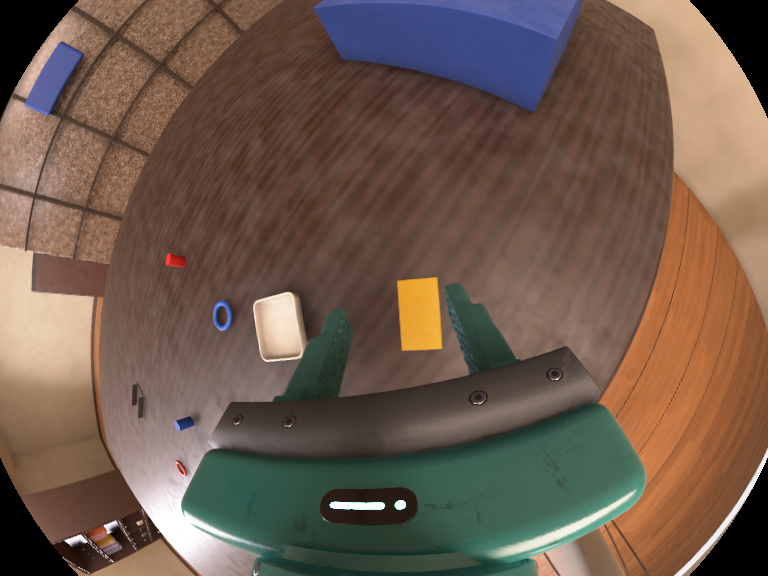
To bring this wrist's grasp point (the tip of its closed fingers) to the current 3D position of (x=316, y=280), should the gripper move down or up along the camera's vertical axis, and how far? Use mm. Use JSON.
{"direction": "up", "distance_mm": 22}

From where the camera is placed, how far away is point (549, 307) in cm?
21.2

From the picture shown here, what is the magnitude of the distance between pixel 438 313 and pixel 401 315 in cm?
3.6

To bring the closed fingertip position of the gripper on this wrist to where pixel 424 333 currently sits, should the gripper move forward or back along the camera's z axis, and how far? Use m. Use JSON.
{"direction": "forward", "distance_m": 0.088}

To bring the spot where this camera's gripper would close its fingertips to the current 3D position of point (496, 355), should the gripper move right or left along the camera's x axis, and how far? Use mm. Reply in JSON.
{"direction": "right", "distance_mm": 31}

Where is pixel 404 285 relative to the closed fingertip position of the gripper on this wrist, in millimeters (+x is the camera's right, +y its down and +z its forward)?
(12, -16, 97)

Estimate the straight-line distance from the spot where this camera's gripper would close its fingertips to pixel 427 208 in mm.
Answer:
142

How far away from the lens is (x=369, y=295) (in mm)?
259

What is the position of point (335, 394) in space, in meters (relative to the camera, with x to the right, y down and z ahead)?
(-0.022, 0.048, 0.107)

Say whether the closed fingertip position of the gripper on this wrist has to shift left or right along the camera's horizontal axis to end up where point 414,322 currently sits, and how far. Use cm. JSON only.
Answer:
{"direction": "right", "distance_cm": 2.2}

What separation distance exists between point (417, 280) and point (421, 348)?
0.219ft

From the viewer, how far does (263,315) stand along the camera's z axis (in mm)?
289

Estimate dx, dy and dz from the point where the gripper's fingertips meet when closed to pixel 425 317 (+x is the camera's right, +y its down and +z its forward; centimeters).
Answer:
(3.2, 1.5, 8.9)

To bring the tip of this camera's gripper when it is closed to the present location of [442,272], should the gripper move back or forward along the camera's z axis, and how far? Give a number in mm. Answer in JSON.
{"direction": "forward", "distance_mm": 90}

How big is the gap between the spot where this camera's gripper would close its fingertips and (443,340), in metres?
0.106

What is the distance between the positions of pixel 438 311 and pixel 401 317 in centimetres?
3.7

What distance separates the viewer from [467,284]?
9.26 inches

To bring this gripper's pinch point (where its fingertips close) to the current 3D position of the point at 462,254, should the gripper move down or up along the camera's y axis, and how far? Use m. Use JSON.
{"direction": "up", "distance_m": 0.047}

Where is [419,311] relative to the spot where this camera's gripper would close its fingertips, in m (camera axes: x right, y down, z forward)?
(0.027, 0.009, 0.091)

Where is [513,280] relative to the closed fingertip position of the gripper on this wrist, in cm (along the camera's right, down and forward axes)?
(11.8, -2.1, 7.2)
